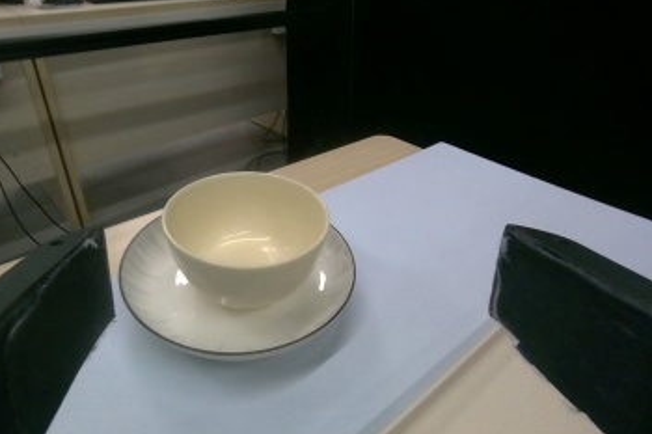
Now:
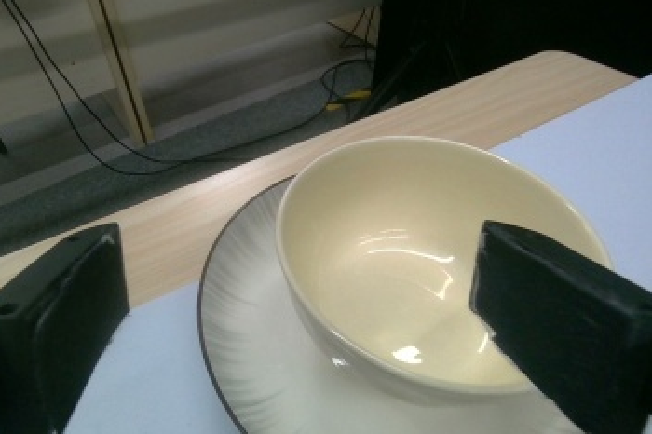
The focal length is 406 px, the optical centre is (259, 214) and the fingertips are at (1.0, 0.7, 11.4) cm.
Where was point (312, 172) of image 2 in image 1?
[187, 190]
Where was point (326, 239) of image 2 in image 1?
[200, 234]
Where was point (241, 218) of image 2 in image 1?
[150, 229]
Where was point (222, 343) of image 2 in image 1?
[136, 294]
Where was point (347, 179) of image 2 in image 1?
[210, 196]
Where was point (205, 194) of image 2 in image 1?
[129, 229]
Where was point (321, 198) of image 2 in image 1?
[194, 207]
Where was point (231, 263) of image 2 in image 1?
[142, 253]
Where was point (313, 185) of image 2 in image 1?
[189, 198]
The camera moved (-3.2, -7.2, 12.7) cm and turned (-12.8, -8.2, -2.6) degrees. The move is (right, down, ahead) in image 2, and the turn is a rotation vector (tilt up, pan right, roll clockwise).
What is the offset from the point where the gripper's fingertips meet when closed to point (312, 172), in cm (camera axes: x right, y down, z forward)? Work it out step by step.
In image 1: (187, 190)
Lens distortion: small
Without the rotation = (187, 190) rotated by (12.8, 8.2, 2.6) degrees = (248, 95)
Disparity in y = 95 − 172 = -77 px
Pixels from centre = 95 − 214 = -119 px
Depth = (focal length × move down − pixels from centre × move ahead) / disparity = (406 × (-7.2) − (-119) × 12.7) / (-77) = (-2923.2 − (-1511.3)) / (-77) = -1411.9 / (-77) = 18.3 cm
Right of the camera = (x − centre x) × depth / focal length = (312 − 259) × 18.3 / 406 = 2.4 cm
Down from the camera = (y − centre y) × depth / focal length = (172 − 214) × 18.3 / 406 = -1.9 cm
Offset = (right, down, depth) − fingertips = (2.4, -1.9, 18.3) − (1.0, 0.7, 11.4) = (1.4, -2.6, 6.9) cm
If I closed now, would that point be between the fingertips? no
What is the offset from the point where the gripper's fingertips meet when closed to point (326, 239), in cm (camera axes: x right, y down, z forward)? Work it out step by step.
In image 1: (200, 234)
Lens distortion: small
Without the rotation = (200, 234) rotated by (12.8, 8.2, 2.6) degrees = (260, 141)
Disparity in y = 141 − 239 = -98 px
Pixels from centre = 141 − 214 = -73 px
Depth = (focal length × move down − pixels from centre × move ahead) / disparity = (406 × (-7.2) − (-73) × 12.7) / (-98) = (-2923.2 − (-927.1)) / (-98) = -1996.1 / (-98) = 20.4 cm
Right of the camera = (x − centre x) × depth / focal length = (326 − 259) × 20.4 / 406 = 3.4 cm
Down from the camera = (y − centre y) × depth / focal length = (239 − 214) × 20.4 / 406 = 1.3 cm
Offset = (right, down, depth) − fingertips = (3.4, 1.3, 20.4) − (1.0, 0.7, 11.4) = (2.4, 0.6, 9.0) cm
If I closed now, would that point be between the fingertips? no
